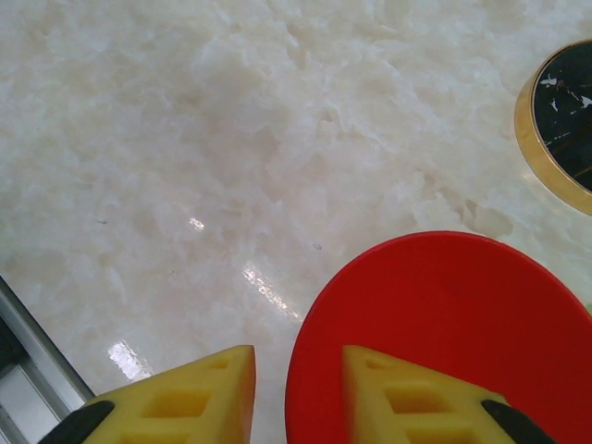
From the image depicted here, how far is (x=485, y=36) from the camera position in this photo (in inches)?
12.65

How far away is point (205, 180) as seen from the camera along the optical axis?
281mm

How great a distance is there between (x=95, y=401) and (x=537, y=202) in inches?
12.17

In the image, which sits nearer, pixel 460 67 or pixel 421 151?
pixel 421 151

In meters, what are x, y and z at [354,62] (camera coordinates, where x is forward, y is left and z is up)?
(0.313, -0.051, 0.142)

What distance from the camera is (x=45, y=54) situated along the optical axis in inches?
12.51

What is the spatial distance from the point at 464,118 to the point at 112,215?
0.289 m

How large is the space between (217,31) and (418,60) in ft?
0.589

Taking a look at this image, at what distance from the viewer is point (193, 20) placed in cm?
32.8

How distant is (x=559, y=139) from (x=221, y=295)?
274 mm

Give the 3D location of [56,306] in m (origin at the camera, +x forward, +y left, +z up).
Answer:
(0.253, 0.168, -0.057)

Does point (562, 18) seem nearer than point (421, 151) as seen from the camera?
No

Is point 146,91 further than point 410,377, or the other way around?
point 146,91

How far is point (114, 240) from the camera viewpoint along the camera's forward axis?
268 millimetres

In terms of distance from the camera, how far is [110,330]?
24.9 cm

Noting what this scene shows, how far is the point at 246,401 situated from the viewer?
0.263 feet

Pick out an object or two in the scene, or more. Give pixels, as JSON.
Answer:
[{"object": "glossy red plastic cup", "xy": [445, 324]}]

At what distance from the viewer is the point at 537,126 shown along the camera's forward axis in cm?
27.3
